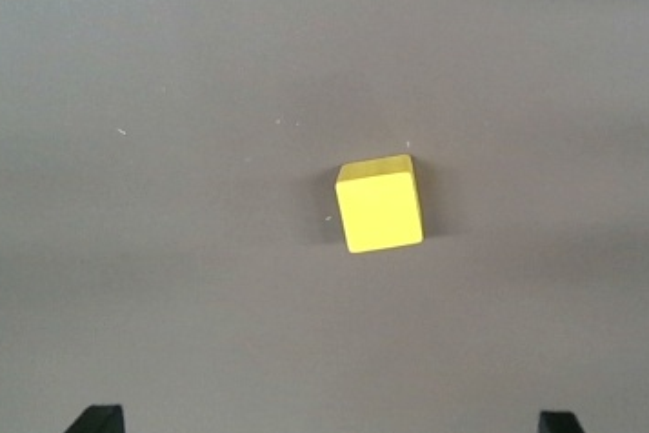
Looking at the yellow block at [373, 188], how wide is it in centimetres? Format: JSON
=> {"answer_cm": 4.9}
